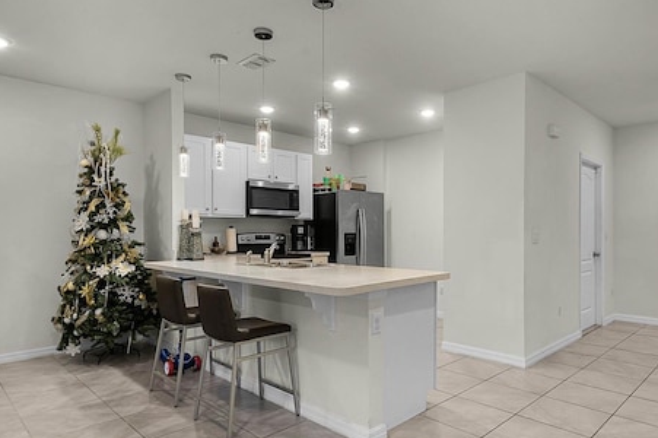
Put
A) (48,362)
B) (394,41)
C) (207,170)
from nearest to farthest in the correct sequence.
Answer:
(394,41), (48,362), (207,170)

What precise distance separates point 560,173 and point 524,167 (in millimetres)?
882

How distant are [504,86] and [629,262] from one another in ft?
10.9

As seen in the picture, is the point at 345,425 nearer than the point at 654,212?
Yes

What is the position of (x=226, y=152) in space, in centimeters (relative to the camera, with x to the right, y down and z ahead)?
(-114, -74, 514)

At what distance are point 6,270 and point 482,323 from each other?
14.3ft

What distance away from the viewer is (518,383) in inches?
133

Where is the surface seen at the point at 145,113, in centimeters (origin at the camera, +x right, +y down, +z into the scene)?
(-197, -114, 500)

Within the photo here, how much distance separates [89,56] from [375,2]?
7.80ft

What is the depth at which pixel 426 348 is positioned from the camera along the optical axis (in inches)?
113

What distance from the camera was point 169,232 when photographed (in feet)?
14.6

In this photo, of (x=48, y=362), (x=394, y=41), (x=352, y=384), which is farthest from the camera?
(x=48, y=362)

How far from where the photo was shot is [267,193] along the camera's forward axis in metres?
5.48

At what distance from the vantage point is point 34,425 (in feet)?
9.25

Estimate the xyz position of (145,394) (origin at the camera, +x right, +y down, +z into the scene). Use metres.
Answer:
(-1.33, 1.28, 3.30)

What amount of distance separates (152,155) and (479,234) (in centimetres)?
342

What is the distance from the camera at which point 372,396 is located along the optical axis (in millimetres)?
2470

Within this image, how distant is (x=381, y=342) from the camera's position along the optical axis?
2524 millimetres

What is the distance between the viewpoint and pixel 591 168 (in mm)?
5259

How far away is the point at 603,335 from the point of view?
4858mm

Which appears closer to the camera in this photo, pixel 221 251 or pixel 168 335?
pixel 168 335

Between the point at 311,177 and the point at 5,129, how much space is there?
326 cm

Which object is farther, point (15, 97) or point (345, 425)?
point (15, 97)
